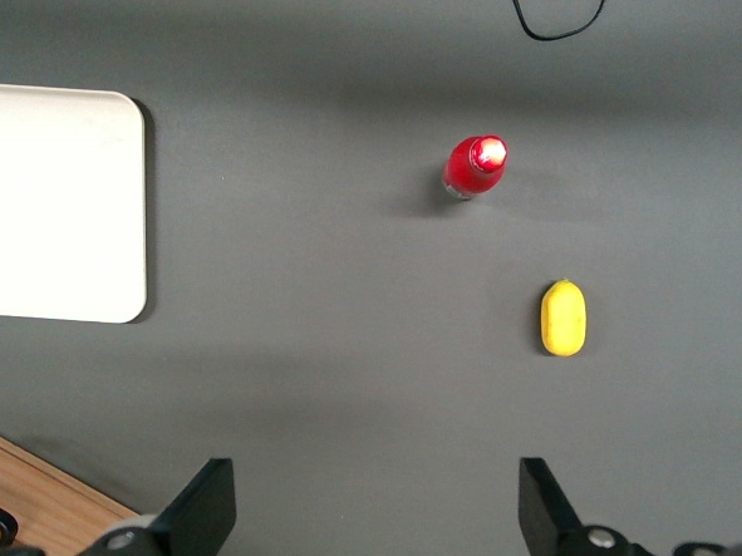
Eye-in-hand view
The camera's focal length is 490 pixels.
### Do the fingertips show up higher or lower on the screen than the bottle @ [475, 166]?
Lower

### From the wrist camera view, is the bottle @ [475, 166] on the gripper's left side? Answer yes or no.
No

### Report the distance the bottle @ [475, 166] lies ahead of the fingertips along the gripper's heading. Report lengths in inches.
10.2

